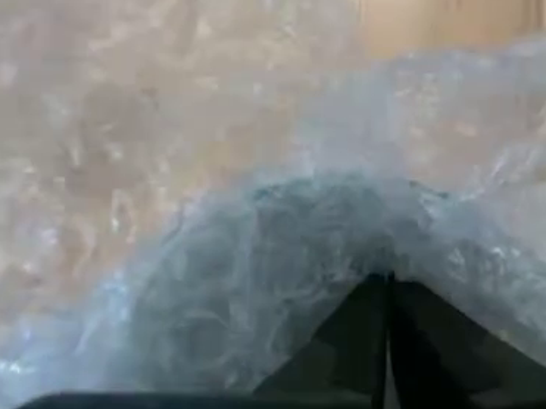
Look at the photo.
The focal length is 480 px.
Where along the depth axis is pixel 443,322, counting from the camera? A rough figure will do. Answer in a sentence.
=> It's roughly 8 centimetres from the lens.
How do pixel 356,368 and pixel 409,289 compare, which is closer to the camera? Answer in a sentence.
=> Pixel 356,368 sits closer.
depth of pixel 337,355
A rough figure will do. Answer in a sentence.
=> That's 7 centimetres.
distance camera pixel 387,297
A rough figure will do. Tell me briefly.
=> 9 centimetres.
